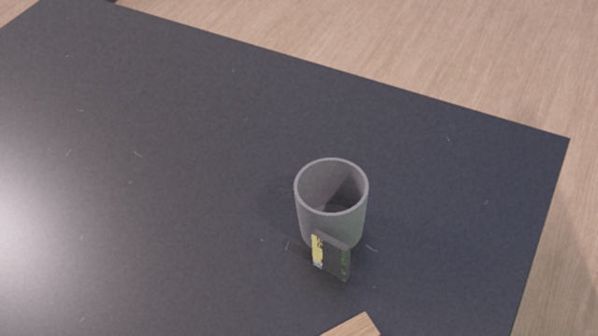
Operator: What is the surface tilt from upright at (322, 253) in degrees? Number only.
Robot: 0
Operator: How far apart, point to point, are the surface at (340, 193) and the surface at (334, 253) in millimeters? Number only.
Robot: 108
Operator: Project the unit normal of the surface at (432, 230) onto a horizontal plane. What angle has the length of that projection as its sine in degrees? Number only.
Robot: 0
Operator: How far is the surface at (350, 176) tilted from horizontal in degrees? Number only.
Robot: 88
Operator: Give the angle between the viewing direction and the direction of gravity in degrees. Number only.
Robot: 41
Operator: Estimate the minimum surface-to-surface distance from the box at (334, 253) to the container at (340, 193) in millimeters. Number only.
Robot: 6
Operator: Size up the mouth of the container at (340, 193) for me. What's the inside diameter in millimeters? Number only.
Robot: 80
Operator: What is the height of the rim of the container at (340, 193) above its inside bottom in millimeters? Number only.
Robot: 83
